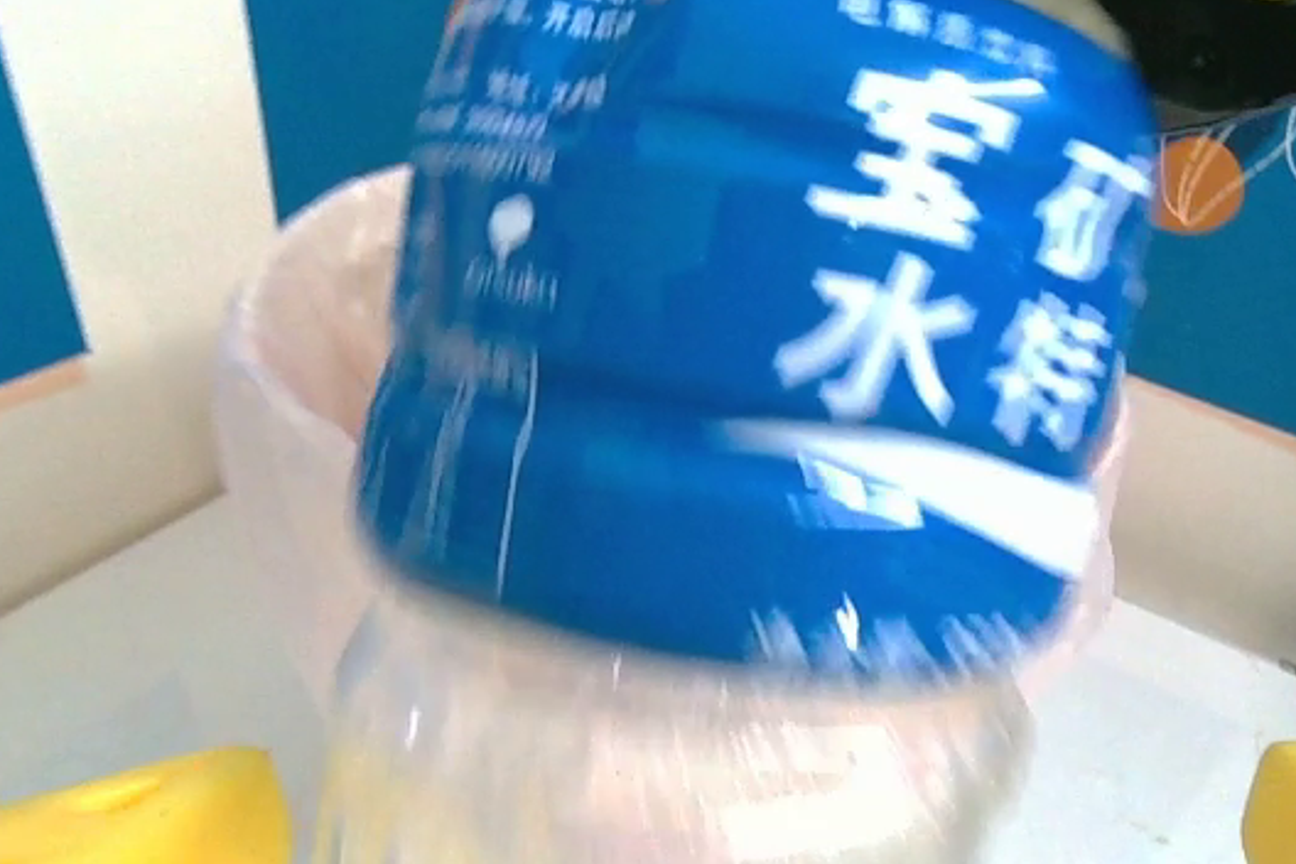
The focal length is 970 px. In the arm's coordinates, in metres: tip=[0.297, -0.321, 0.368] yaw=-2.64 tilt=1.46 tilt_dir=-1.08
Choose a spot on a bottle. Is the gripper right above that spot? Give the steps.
Bottle: at (767, 283)
Where the gripper would land: (766, 794)
Offset right in the image ~ -0.006 m
Offset up in the image ~ -0.003 m
Image right, in the arm's axes = (cos(yaw), sin(yaw)) = (cos(-2.64), sin(-2.64)) = (-0.877, -0.481)
Image up, in the arm's axes = (-sin(yaw), cos(yaw)) = (0.481, -0.877)
Move = offset right * image right + offset up * image up = -0.006 * (-0.877, -0.481) + (-0.003) * (0.481, -0.877) = (0.004, 0.006) m
Goal = tip + move = (0.297, -0.321) + (0.004, 0.006) = (0.301, -0.315) m
Distance to move = sqrt(0.004**2 + 0.006**2) = 0.007 m
Lined up (within 0.02 m)? 0.007 < 0.02, so yes
